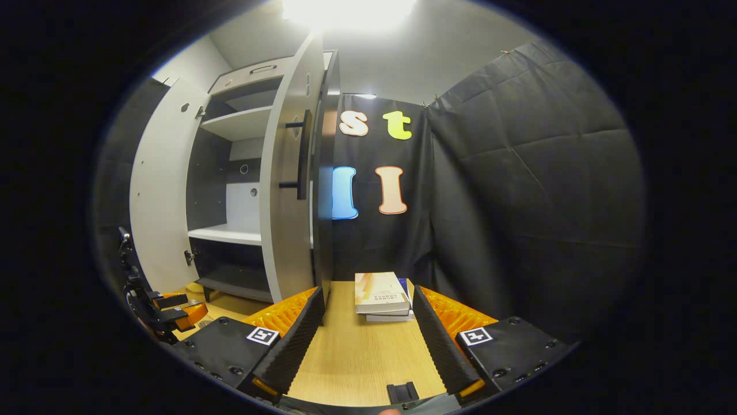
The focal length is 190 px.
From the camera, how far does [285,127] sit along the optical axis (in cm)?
21.8

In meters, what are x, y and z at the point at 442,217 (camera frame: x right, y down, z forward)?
(0.421, 0.036, 0.981)

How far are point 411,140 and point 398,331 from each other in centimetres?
117.3

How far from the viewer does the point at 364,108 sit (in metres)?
1.028

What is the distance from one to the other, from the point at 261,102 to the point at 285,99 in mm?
657

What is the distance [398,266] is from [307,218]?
2.485ft

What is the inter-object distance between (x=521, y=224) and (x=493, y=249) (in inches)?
7.14

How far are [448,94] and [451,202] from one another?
80.5 centimetres

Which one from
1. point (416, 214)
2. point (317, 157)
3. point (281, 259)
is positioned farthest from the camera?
point (416, 214)

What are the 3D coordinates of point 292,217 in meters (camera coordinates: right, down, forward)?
(-0.131, 0.011, 0.296)

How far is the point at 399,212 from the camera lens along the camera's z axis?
1.019 m

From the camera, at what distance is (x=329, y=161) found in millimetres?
606

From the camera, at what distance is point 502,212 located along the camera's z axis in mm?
601

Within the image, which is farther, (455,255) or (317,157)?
(455,255)

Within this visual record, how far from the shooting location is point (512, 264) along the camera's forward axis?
1.731ft

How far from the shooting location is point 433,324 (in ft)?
0.283

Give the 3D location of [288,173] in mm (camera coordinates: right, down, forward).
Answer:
(-124, -66, 256)

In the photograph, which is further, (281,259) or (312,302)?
(281,259)

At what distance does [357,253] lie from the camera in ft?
3.077

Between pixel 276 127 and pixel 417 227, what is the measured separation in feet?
3.231

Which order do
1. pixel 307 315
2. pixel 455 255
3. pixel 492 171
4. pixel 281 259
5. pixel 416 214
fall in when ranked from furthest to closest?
pixel 416 214
pixel 455 255
pixel 492 171
pixel 281 259
pixel 307 315

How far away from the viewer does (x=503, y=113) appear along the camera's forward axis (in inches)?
20.32

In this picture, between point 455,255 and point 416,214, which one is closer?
point 455,255
